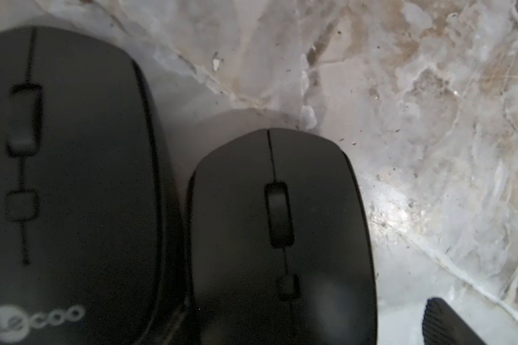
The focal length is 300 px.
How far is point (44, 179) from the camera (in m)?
0.07
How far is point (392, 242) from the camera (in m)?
0.12
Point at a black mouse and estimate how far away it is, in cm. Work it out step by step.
Position in the image: (279, 242)
Endpoints: (190, 272), (372, 264)
Size in the image = √((372 − 190)² + (272 − 264)²) = 182 px
True size ≈ 5.5 cm
Depth = focal length × true size / size in the image = 300 × 5.5 / 182 = 9.1 cm
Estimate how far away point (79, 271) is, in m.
0.07
